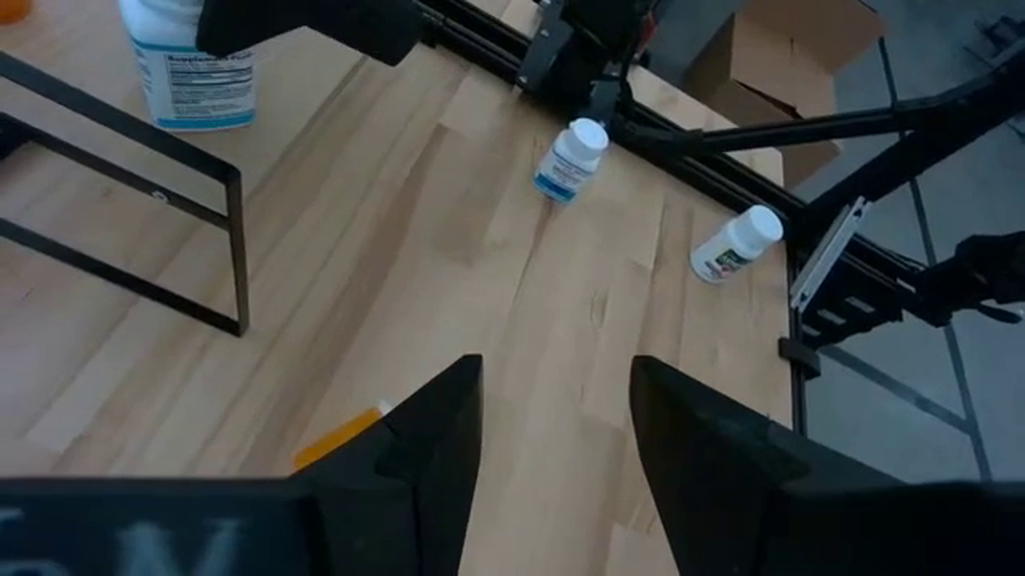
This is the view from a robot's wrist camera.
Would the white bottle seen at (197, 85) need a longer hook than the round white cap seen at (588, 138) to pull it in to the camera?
no
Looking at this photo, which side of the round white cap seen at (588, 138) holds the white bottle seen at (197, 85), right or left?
left
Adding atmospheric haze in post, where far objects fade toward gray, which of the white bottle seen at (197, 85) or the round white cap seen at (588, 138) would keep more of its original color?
the white bottle
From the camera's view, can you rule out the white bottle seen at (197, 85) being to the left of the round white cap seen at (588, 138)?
no
